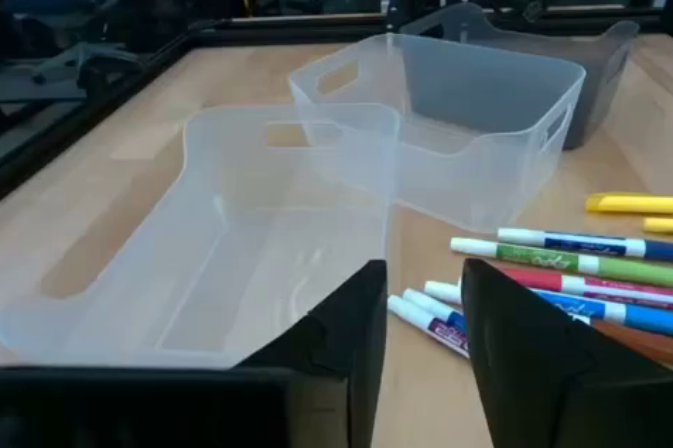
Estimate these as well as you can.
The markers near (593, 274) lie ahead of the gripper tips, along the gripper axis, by 151 millimetres.
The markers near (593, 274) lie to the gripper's right.
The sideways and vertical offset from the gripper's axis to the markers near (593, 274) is 117 millimetres right and 83 millimetres down.
